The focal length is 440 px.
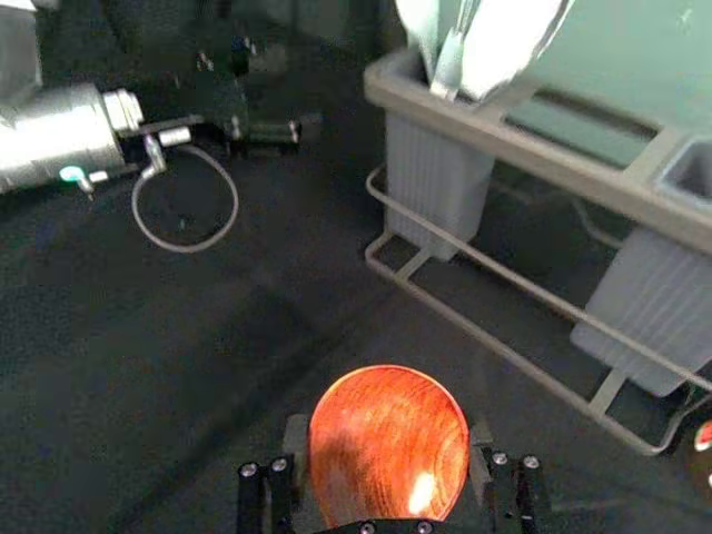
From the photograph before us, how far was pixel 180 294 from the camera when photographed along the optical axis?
0.359 metres

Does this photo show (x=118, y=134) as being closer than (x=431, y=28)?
No

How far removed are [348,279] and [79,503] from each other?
23.1 cm

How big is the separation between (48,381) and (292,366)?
0.584 ft

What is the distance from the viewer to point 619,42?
643 millimetres

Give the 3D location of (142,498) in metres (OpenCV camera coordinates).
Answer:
(-0.129, 0.140, 0.264)

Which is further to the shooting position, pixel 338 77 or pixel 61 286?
pixel 338 77

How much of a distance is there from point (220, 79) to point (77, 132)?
10.9 centimetres

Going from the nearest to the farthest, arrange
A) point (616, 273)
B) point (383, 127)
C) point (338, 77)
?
point (616, 273) < point (383, 127) < point (338, 77)

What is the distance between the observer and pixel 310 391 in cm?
30.4

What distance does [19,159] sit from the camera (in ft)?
0.913

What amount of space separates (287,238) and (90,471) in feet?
0.728

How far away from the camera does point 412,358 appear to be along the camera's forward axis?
0.314 meters

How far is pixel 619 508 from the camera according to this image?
25.2cm

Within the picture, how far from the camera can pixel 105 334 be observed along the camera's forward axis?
33.9 cm

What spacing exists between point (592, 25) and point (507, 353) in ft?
1.984

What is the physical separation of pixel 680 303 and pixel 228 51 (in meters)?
0.357

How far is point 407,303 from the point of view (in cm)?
34.4

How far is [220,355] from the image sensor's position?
0.324 meters

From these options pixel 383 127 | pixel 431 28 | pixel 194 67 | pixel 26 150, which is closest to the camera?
pixel 431 28

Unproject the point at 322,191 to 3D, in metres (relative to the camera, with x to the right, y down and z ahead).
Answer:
(-0.032, -0.074, 0.428)

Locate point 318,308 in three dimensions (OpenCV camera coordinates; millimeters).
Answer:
(-28, 32, 345)
